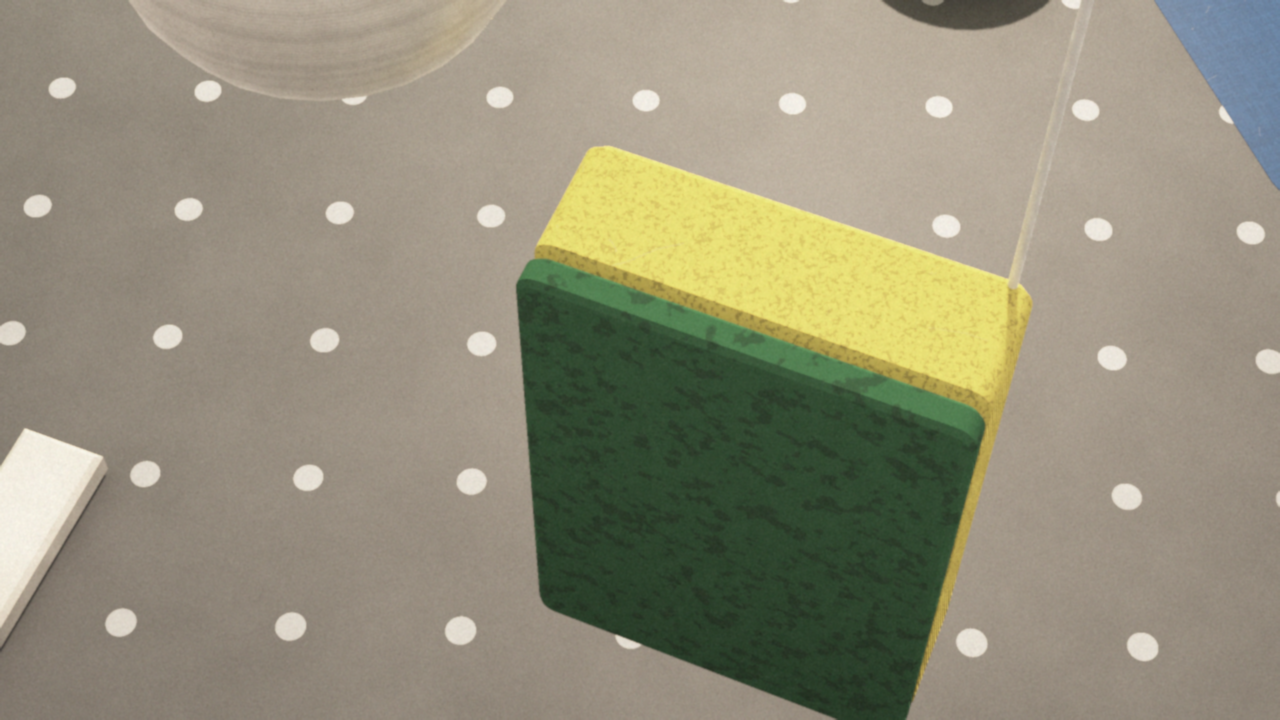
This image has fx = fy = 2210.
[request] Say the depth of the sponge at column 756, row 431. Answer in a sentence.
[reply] The distance between the lens and the sponge at column 756, row 431 is 345 mm.
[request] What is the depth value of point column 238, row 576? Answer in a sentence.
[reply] The camera sees point column 238, row 576 at a depth of 730 mm.
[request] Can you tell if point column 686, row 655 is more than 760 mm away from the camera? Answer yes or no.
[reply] no
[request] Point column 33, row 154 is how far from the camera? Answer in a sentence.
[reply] Point column 33, row 154 sits 822 mm from the camera.
